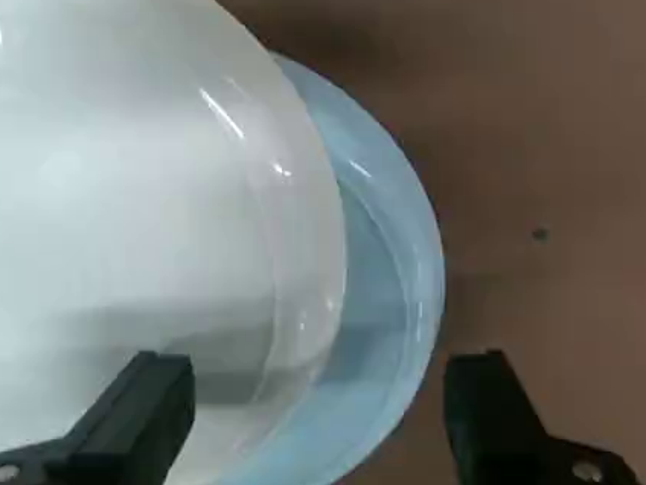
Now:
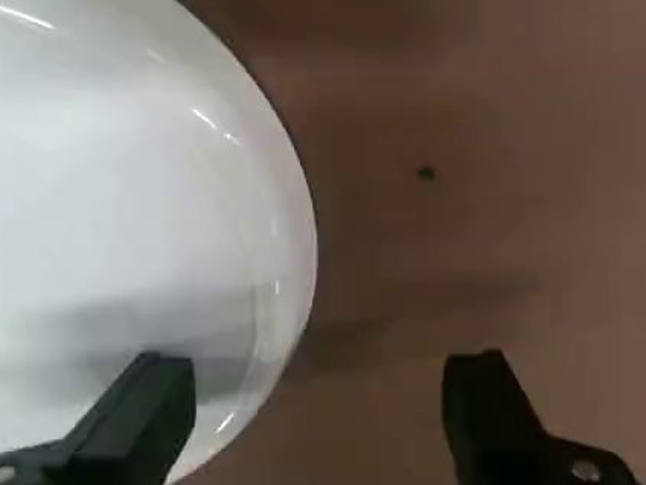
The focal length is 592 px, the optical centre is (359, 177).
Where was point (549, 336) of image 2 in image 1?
[635, 372]
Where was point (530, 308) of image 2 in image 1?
[620, 348]
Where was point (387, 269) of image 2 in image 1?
[503, 314]
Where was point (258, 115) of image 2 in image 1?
[419, 191]
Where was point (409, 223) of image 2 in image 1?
[523, 276]
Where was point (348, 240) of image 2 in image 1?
[473, 290]
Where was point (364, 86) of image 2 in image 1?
[496, 165]
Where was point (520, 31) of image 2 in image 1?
[621, 122]
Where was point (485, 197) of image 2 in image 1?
[587, 254]
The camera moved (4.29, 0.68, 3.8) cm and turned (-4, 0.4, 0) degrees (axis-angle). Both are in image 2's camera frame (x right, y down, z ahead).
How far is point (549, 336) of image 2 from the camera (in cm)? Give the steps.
In image 1: (635, 372)
Lens distortion: small
Without the rotation = (635, 372) rotated by (4, -0.4, 0) degrees = (625, 327)
Parallax in x = 625 - 549 = 76 px
Pixels from centre = 625 - 359 = 266 px
Depth = (focal length · move right - pixels from centre · move ahead) / parallax = (592 · 4.29 - 266 · 3.8) / 76 = (2539.68 - 1010.8) / 76 = 1528.88 / 76 = 20.1 cm
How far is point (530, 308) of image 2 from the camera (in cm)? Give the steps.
In image 1: (620, 348)
Lens distortion: small
Without the rotation = (620, 348) rotated by (4, -0.4, 0) degrees = (611, 304)
Parallax in x = 611 - 530 = 81 px
Pixels from centre = 611 - 359 = 252 px
Depth = (focal length · move right - pixels from centre · move ahead) / parallax = (592 · 4.29 - 252 · 3.8) / 81 = (2539.68 - 957.6) / 81 = 1582.08 / 81 = 19.5 cm
